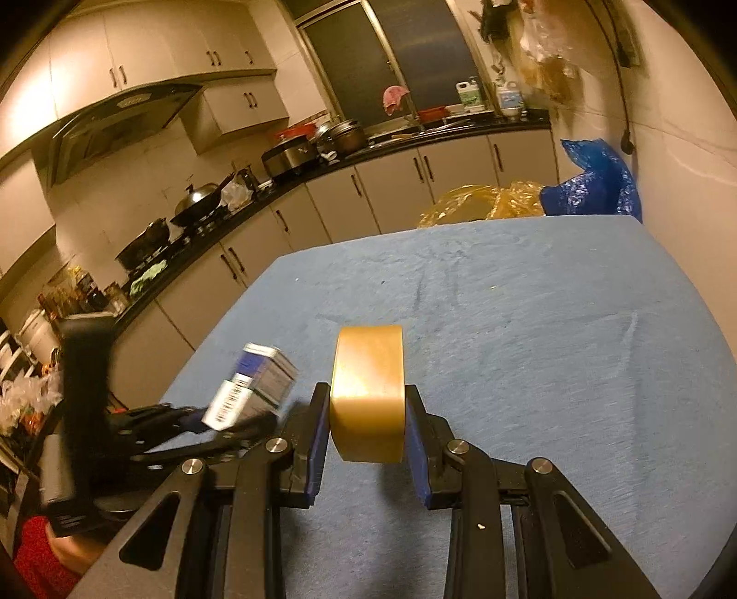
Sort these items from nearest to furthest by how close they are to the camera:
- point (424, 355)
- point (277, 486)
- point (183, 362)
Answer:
1. point (277, 486)
2. point (424, 355)
3. point (183, 362)

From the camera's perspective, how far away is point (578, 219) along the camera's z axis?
320mm

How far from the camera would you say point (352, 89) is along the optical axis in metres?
1.565

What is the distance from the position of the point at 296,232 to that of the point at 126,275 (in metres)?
0.995

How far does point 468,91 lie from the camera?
4.225 ft

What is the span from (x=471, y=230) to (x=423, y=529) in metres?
0.388

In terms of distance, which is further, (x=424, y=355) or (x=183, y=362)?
(x=183, y=362)

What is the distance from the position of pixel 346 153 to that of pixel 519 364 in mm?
1881

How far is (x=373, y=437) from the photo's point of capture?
0.112 metres

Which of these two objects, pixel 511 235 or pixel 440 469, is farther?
pixel 511 235

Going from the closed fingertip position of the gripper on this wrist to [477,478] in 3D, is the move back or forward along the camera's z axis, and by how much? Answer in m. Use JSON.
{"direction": "back", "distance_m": 0.067}

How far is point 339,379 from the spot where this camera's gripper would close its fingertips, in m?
0.020

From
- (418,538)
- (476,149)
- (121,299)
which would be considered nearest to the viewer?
(418,538)

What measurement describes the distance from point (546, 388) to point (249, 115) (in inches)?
81.55

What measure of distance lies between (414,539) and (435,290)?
0.818ft

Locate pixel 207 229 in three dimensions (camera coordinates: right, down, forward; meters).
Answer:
(-0.742, -0.422, 1.152)

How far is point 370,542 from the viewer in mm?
136

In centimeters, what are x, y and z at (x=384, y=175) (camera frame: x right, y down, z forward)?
(11.7, -77.6, 139.7)

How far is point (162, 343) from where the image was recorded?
83.5 cm

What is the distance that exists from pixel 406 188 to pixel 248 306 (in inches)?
49.17

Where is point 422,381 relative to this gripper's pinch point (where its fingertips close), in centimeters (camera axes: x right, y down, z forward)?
(4.7, 1.6, 9.6)

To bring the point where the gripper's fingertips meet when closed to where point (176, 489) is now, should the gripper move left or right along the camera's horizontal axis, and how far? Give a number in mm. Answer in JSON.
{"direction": "left", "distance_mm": 50}

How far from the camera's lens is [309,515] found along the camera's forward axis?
0.162m

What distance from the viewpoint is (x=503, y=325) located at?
0.776 ft

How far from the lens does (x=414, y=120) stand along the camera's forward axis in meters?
1.480

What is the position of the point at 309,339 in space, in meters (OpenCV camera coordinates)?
(-0.062, 0.025, 0.323)

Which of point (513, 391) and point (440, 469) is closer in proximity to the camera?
point (440, 469)
